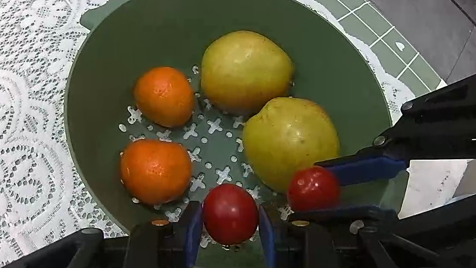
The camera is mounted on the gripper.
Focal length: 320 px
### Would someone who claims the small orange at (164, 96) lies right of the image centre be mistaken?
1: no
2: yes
2

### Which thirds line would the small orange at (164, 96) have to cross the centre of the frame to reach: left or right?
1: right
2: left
1

